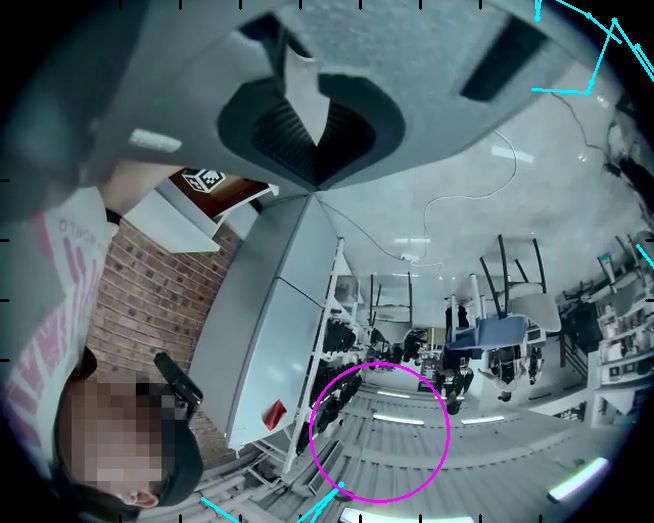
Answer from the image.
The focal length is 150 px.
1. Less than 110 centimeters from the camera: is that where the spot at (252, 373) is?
Yes
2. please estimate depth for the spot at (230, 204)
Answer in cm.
Somewhere near 50 centimeters.
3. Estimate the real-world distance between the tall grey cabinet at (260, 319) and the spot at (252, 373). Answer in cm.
~24 centimeters
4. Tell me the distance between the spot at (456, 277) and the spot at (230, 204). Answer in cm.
Straight line: 220 centimeters.
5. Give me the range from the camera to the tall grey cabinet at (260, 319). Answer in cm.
Close to 66 centimeters.
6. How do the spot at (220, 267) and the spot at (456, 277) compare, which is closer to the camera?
the spot at (220, 267)
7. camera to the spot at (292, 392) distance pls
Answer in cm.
That's 78 centimeters.
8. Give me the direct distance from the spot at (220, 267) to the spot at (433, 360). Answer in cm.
approx 617 centimeters
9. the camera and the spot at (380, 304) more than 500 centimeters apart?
No
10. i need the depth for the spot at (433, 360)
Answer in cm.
It's 398 centimeters away.
